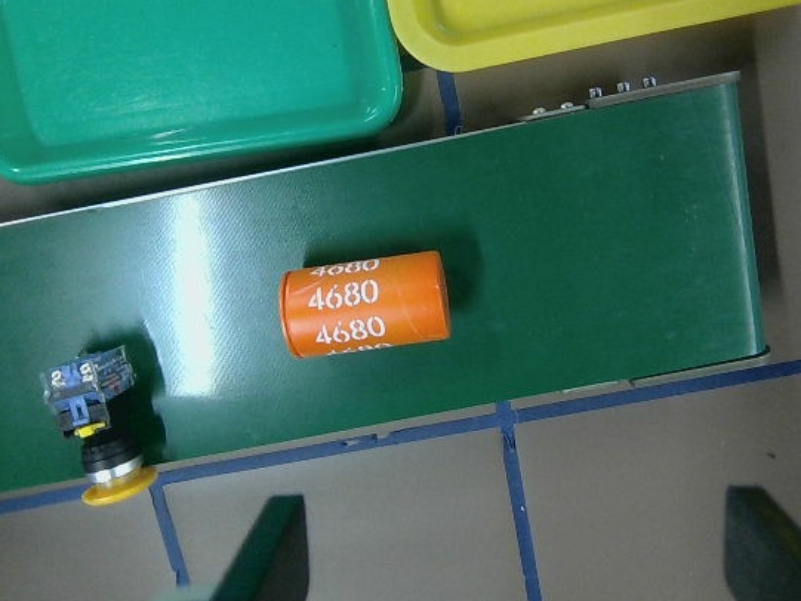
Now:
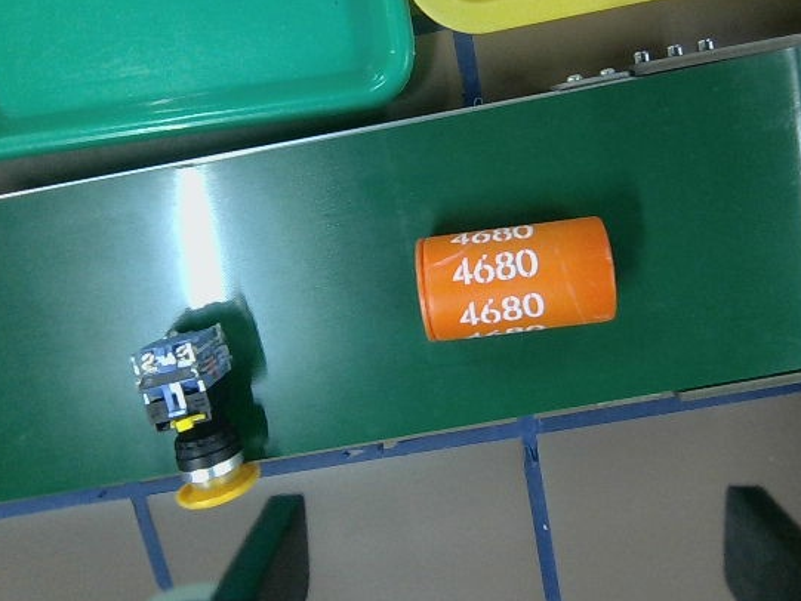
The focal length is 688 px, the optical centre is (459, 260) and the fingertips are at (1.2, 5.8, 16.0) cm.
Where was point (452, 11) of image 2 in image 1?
[434, 53]
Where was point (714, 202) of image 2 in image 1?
[650, 218]
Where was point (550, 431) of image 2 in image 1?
[525, 421]
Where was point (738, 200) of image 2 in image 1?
[673, 216]
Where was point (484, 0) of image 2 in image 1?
[462, 44]
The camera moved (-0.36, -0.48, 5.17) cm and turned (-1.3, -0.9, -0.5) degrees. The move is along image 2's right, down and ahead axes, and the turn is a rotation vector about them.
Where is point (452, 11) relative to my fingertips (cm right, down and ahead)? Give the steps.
Same point in image 1: (434, 53)
Lens distortion: small
With the camera's turn undone = (434, 53) rotated by (1.3, 0.9, 0.5) degrees = (447, 36)
Disparity in y = 36 − 11 = 25 px
Pixels from centre = 36 − 260 = -224 px
Depth = (focal length × move down − pixels from centre × move ahead) / disparity = (688 × (-0.48) − (-224) × 5.17) / 25 = (-330.24 − (-1158.08)) / 25 = 827.84 / 25 = 33.1 cm
Right of the camera = (x − centre x) × depth / focal length = (452 − 459) × 33.1 / 688 = -0.3 cm
Down from the camera = (y − centre y) × depth / focal length = (11 − 260) × 33.1 / 688 = -12.0 cm
Offset = (right, down, depth) − fingertips = (-0.3, -12.0, 33.1) − (1.2, 5.8, 16.0) = (-1.5, -17.8, 17.1) cm
If I closed now, would that point be between the fingertips? no
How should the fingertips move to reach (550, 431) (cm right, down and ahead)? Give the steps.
Same point in image 1: (525, 421)
Lens distortion: small
With the camera's turn undone = (525, 421) rotated by (1.3, 0.9, 0.5) degrees = (534, 405)
Disparity in y = 405 − 431 = -26 px
Pixels from centre = 405 − 260 = 145 px
Depth = (focal length × move down − pixels from centre × move ahead) / disparity = (688 × (-0.48) − 145 × 5.17) / (-26) = (-330.24 − 749.65) / (-26) = -1079.89 / (-26) = 41.5 cm
Right of the camera = (x − centre x) × depth / focal length = (550 − 459) × 41.5 / 688 = 5.5 cm
Down from the camera = (y − centre y) × depth / focal length = (431 − 260) × 41.5 / 688 = 10.3 cm
Offset = (right, down, depth) − fingertips = (5.5, 10.3, 41.5) − (1.2, 5.8, 16.0) = (4.3, 4.5, 25.5) cm
If I closed now, would that point be between the fingertips? no
